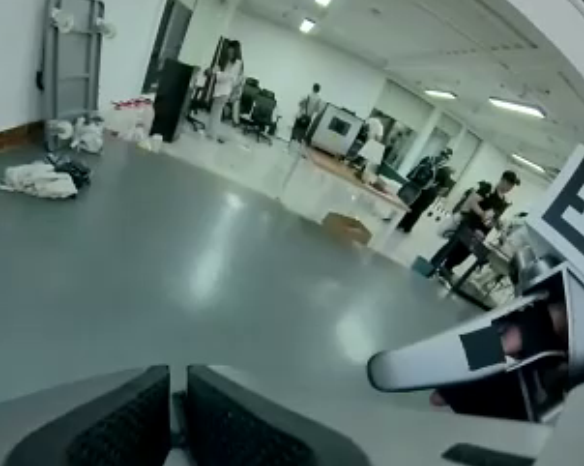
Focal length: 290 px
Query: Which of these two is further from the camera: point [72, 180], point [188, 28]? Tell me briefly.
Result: Of point [72, 180] and point [188, 28], the one with the larger depth is point [188, 28].
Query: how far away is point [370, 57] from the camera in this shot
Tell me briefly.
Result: Point [370, 57] is at a depth of 6.63 m.
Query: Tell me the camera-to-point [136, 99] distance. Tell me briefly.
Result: The depth of point [136, 99] is 2.81 m.
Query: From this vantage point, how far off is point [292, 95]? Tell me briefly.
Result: Point [292, 95] lies at roughly 6.87 m from the camera.
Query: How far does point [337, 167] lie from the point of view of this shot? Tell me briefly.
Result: The camera sees point [337, 167] at a depth of 2.75 m.
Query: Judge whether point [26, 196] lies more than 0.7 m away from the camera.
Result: Yes.
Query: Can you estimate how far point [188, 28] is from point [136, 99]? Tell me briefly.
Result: The distance of point [136, 99] from point [188, 28] is about 2.41 m.
